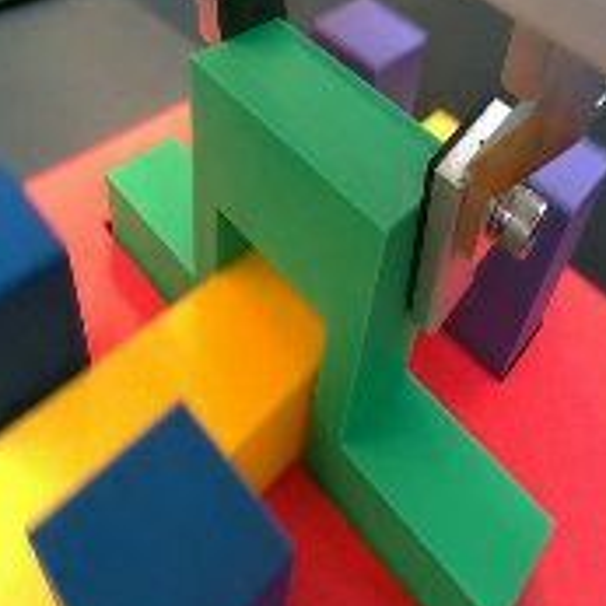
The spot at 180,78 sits 36.3cm from the camera.
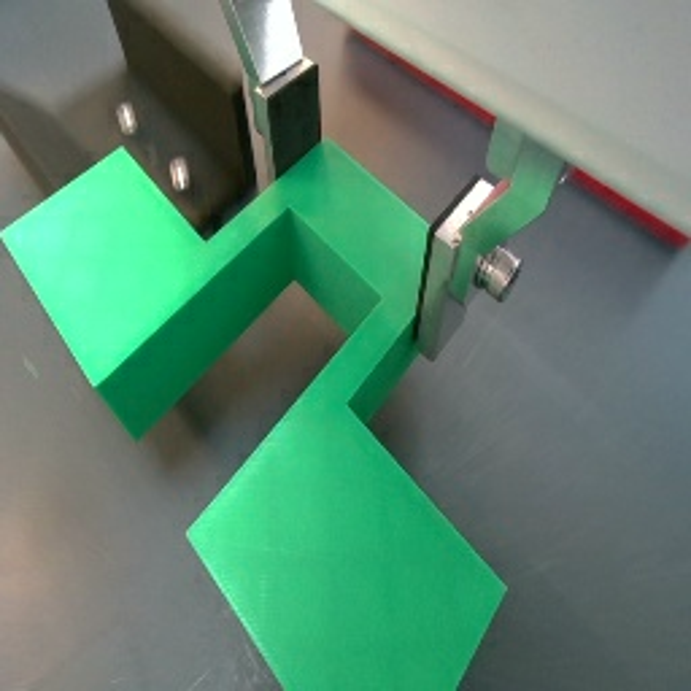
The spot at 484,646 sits 14.2cm from the camera.
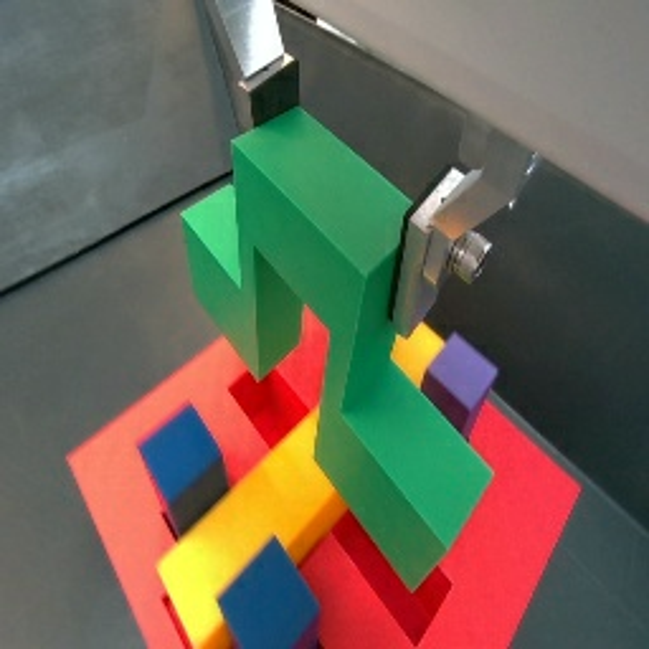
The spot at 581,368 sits 29.7cm from the camera.
